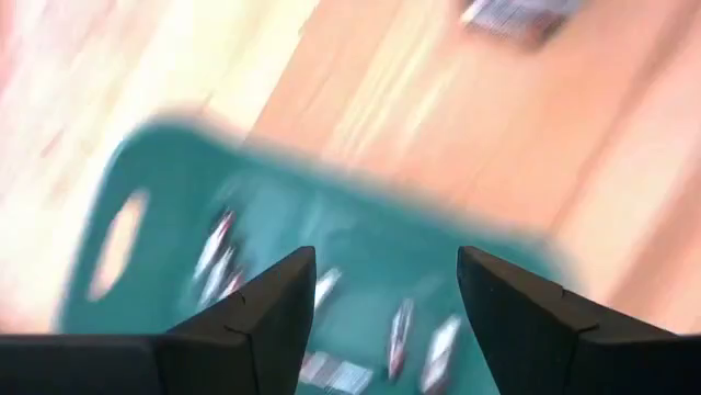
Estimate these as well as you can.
5 cm forward along the gripper axis — would that still leave it short of the teal bin seen at (380, 236)? Yes or no?
Answer:
Yes.
